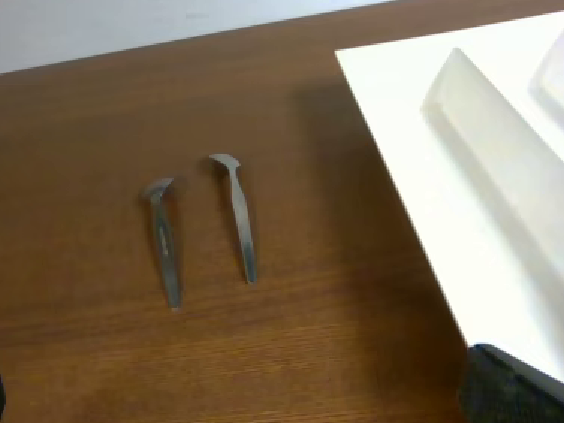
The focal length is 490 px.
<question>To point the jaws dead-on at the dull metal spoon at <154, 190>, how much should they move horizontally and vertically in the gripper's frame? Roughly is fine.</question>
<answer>6 cm left / 9 cm down</answer>
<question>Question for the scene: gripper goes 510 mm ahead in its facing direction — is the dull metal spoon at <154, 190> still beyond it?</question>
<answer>No</answer>
